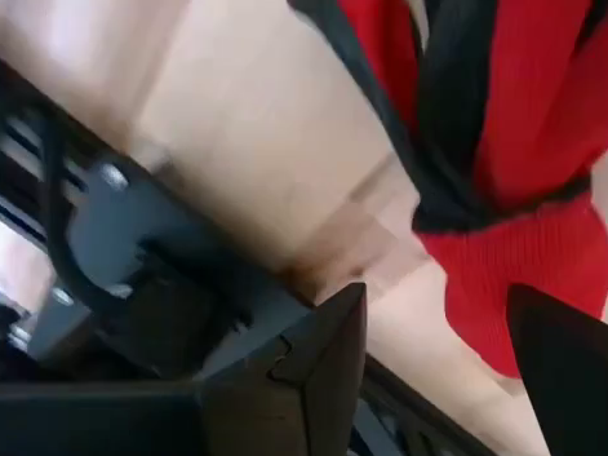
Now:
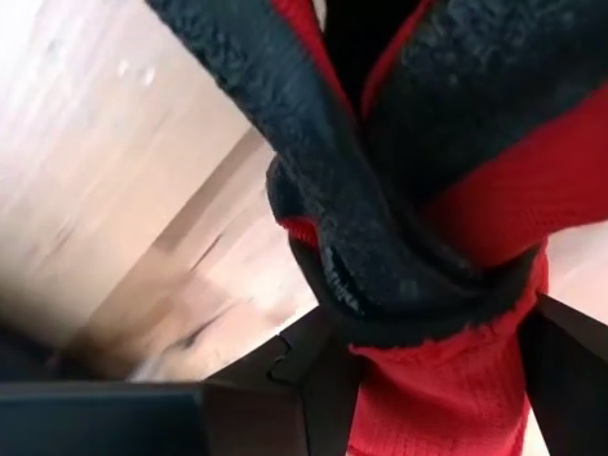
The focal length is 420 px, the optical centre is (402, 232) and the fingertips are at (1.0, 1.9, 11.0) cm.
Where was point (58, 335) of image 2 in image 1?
[277, 261]
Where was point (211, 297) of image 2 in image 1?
[380, 238]
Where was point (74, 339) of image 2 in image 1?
[286, 265]
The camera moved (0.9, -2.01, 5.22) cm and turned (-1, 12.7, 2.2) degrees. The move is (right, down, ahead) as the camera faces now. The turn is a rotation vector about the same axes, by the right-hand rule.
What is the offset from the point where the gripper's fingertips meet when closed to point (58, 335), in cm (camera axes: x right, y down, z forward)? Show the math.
Same point in image 1: (277, 261)
Lens distortion: small
With the camera's turn undone = (277, 261) rotated by (1, -12.7, -2.2) degrees = (168, 263)
Shift in x = 168 - 58 = 110 px
Pixels from centre = 168 - 402 = -234 px
Depth = (focal length * move right - pixels from centre * move ahead) / shift = (420 * 0.9 - (-234) * 5.22) / 110 = (378 - (-1221.48)) / 110 = 1599.48 / 110 = 14.5 cm
Right of the camera = (x - centre x) * depth / focal length = (58 - 402) * 14.5 / 420 = -11.9 cm
Down from the camera = (y - centre y) * depth / focal length = (335 - 232) * 14.5 / 420 = 3.6 cm
Offset = (right, down, depth) - fingertips = (-11.9, 3.6, 14.5) - (1.0, 1.9, 11.0) = (-12.9, 1.7, 3.5) cm
Would the fingertips close on that exact spot? no
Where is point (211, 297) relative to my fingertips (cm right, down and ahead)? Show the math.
Same point in image 1: (380, 238)
Lens distortion: small
With the camera's turn undone = (380, 238) rotated by (1, -12.7, -2.2) degrees = (284, 233)
Shift in x = 284 - 211 = 73 px
Pixels from centre = 284 - 402 = -118 px
Depth = (focal length * move right - pixels from centre * move ahead) / shift = (420 * 0.9 - (-118) * 5.22) / 73 = (378 - (-615.96)) / 73 = 993.96 / 73 = 13.6 cm
Right of the camera = (x - centre x) * depth / focal length = (211 - 402) * 13.6 / 420 = -6.2 cm
Down from the camera = (y - centre y) * depth / focal length = (297 - 232) * 13.6 / 420 = 2.1 cm
Offset = (right, down, depth) - fingertips = (-6.2, 2.1, 13.6) - (1.0, 1.9, 11.0) = (-7.2, 0.2, 2.6) cm
Would the fingertips close on that exact spot? no
